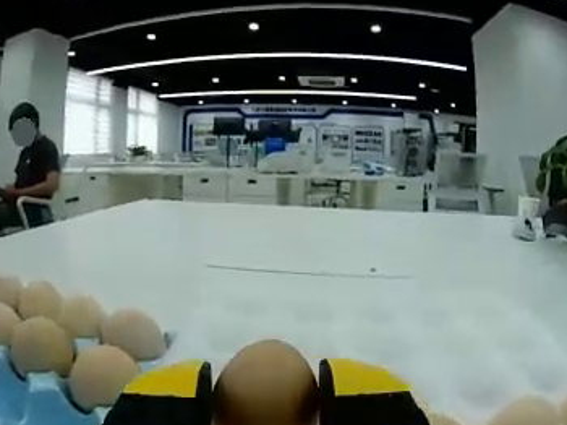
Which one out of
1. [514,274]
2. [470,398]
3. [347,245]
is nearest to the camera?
[470,398]

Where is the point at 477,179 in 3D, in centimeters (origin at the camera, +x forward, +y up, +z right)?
(276.7, 29.0, 177.6)

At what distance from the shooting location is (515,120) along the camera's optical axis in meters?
2.72

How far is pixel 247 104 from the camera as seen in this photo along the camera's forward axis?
5578mm

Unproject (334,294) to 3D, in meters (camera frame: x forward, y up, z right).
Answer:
(0.387, -0.095, 0.060)

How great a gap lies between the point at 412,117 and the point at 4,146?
242.13 inches

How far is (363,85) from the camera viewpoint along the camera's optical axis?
527.7 cm

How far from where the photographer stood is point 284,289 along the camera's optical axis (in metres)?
0.40

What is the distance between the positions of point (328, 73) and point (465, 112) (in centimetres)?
249.8

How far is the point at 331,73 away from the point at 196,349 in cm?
568.0

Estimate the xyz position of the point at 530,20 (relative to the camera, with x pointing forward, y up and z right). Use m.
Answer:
(2.368, 1.898, 2.539)

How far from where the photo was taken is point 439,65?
4656 mm

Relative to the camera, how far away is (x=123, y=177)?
3.15m

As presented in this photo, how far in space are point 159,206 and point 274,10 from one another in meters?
3.88

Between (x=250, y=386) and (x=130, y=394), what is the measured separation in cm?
3.6

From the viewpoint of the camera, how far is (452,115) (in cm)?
523.2

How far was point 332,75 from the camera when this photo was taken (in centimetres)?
530.5

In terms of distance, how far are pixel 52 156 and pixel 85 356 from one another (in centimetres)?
217.7

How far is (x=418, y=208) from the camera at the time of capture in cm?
263.8

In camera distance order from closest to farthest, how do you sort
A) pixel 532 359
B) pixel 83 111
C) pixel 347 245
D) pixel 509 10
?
pixel 532 359
pixel 347 245
pixel 509 10
pixel 83 111

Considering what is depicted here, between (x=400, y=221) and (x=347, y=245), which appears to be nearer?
(x=347, y=245)

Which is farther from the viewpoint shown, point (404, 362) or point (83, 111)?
point (83, 111)
